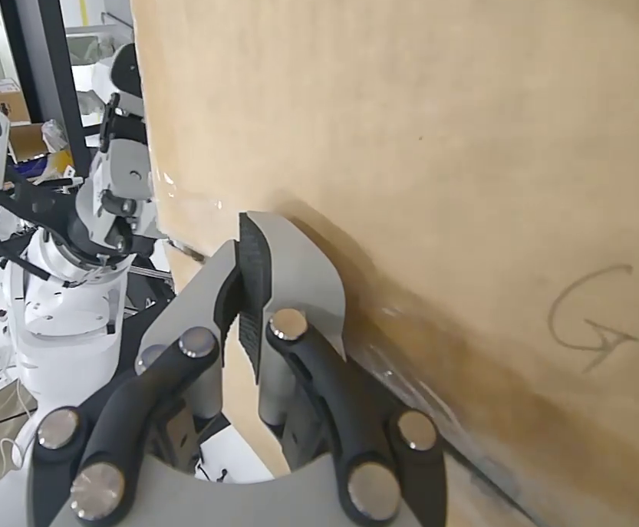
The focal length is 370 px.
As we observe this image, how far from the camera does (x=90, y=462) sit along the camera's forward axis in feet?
0.201

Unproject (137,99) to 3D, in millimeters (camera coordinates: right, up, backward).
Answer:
(-122, 109, -223)

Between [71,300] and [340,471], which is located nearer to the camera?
[340,471]

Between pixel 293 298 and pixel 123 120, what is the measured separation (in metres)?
0.210

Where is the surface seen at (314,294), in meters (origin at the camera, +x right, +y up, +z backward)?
(-0.001, -0.008, -0.098)

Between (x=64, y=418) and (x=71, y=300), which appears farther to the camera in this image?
(x=71, y=300)

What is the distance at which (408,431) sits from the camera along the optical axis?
0.254 ft

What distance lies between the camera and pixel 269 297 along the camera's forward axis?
3.82 inches

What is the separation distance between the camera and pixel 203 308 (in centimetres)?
9.5

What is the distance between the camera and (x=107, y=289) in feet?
1.056

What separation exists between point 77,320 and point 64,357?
1.92 inches

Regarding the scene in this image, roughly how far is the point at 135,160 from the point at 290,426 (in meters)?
0.208

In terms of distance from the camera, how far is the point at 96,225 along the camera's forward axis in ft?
0.760

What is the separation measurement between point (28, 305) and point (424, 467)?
1.146ft

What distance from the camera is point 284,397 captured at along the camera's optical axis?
93 millimetres

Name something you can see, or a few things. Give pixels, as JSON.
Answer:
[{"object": "cardboard box", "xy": [465, 85]}]

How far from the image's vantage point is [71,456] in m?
0.064
